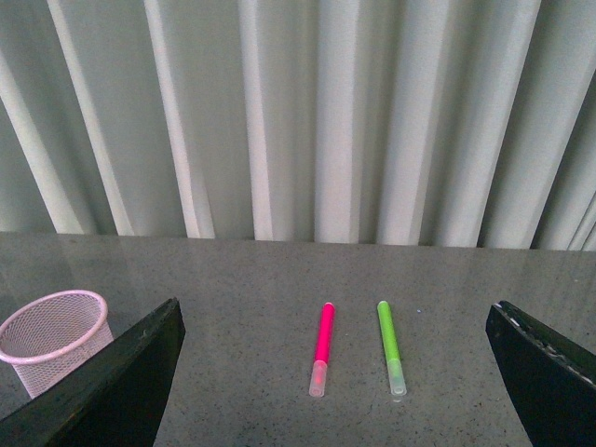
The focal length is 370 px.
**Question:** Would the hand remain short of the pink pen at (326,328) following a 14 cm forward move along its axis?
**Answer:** yes

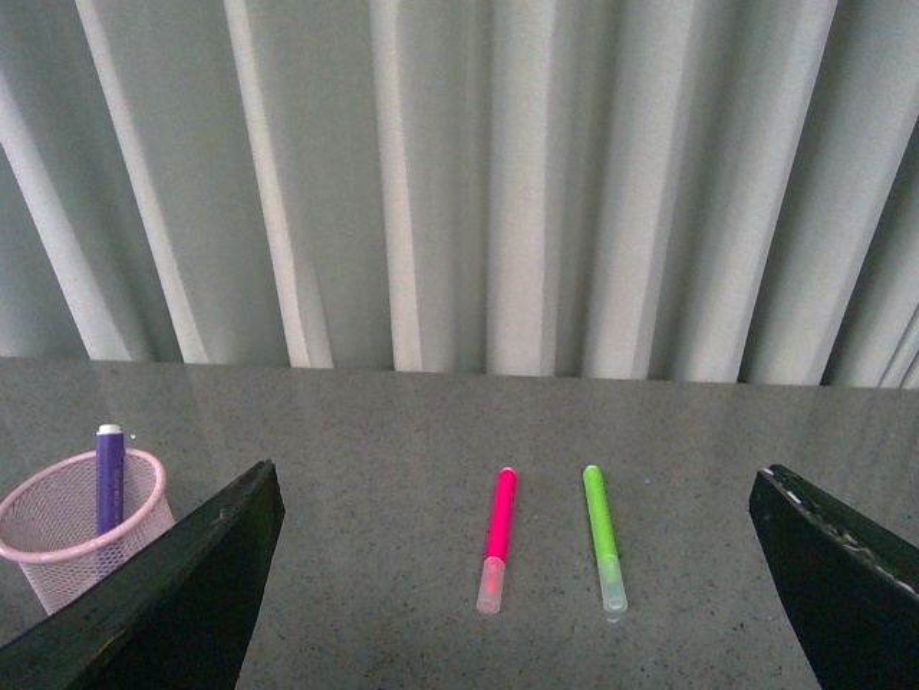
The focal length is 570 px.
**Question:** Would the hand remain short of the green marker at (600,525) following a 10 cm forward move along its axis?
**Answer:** yes

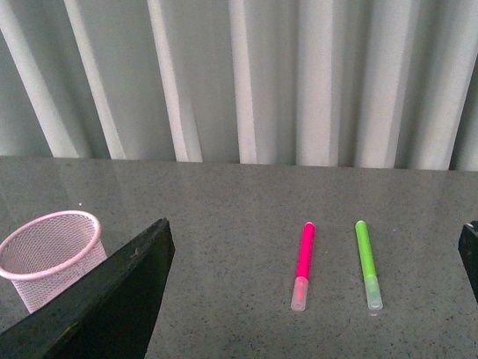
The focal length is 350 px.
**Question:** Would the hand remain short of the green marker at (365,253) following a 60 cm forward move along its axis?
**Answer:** no

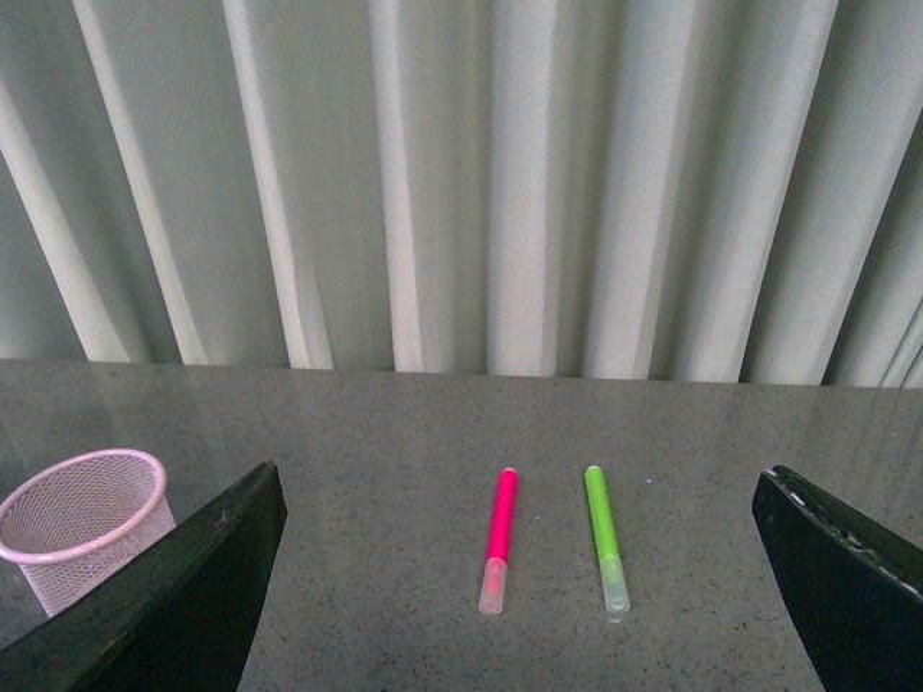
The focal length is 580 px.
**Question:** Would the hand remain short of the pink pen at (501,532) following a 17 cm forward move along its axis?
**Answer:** yes

